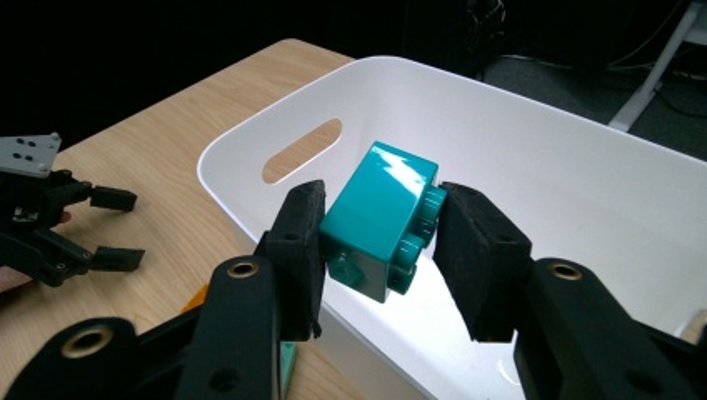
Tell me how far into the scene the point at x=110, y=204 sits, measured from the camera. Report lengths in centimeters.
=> It's about 38.7 centimeters away.
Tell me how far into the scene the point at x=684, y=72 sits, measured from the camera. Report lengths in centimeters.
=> It's about 161.8 centimeters away.
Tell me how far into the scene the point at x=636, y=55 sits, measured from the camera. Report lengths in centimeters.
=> It's about 166.5 centimeters away.
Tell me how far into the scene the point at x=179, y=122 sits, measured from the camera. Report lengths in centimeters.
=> It's about 52.0 centimeters away.
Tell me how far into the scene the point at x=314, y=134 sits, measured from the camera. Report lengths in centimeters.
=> It's about 47.1 centimeters away.
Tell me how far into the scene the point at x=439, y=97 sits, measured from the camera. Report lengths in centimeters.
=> It's about 27.4 centimeters away.
